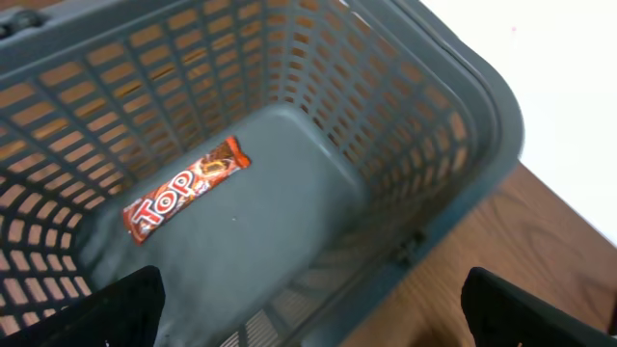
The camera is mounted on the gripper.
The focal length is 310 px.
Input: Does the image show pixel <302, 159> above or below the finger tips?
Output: Above.
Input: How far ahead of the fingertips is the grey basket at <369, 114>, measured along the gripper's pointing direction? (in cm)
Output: 30.1 cm.
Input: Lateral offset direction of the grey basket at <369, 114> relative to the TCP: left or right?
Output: Right.
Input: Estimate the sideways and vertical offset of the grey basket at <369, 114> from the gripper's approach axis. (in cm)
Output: Right by 7.1 cm, down by 3.0 cm.
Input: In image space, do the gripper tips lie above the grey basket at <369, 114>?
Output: No.
